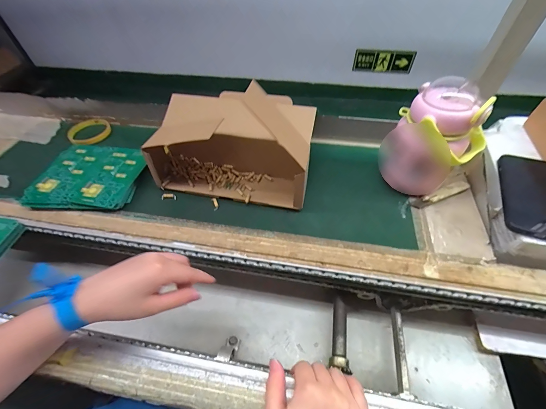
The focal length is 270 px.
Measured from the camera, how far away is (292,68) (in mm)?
1623

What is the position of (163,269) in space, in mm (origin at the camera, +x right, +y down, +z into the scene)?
(-121, 72, 301)

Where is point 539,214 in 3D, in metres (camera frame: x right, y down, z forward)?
(0.369, 0.014, 0.380)

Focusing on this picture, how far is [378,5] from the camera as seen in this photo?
59.53 inches

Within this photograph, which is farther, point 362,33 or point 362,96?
point 362,96

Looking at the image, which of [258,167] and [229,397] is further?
[258,167]

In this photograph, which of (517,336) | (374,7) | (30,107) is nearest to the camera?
(517,336)

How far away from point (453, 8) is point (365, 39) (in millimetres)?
523

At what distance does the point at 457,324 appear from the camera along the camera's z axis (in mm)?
442

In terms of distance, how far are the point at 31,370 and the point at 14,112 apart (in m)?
0.694

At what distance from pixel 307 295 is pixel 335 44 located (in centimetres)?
159.0

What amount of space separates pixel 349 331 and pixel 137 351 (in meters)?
0.306

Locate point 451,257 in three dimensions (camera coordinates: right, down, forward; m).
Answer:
(0.252, 0.075, 0.388)

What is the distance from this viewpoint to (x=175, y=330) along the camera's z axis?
1.509 ft

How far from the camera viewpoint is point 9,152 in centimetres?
57.4

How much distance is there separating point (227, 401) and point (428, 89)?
463mm

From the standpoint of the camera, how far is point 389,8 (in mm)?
1550

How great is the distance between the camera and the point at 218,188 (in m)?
0.482

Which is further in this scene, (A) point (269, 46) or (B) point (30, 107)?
(A) point (269, 46)

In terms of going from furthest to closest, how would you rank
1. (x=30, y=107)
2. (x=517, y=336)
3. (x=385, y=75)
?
(x=385, y=75)
(x=30, y=107)
(x=517, y=336)

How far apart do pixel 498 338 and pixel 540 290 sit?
104mm

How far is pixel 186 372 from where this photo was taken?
0.314 m

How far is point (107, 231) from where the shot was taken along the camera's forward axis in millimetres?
445
